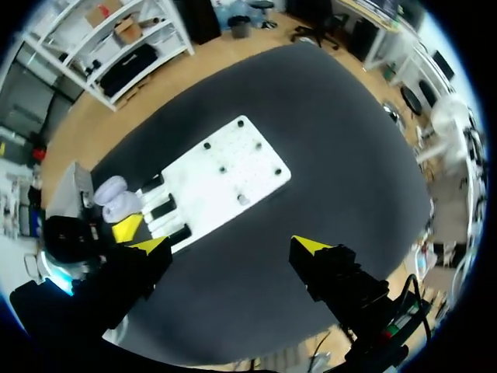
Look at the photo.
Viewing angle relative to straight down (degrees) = 10
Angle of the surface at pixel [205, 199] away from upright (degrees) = 90
